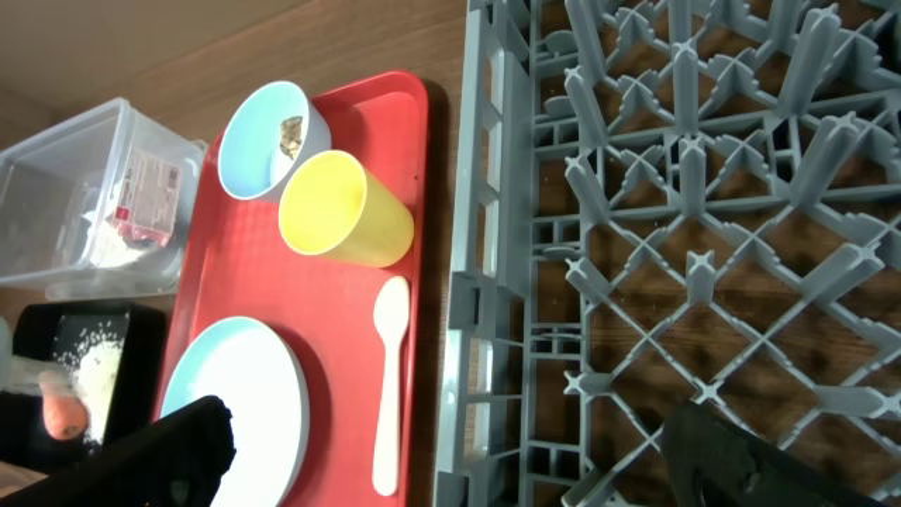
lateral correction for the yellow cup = Left 5.3 centimeters.
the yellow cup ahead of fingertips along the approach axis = 21.8 centimeters.
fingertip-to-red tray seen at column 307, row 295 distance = 33.8 centimeters.
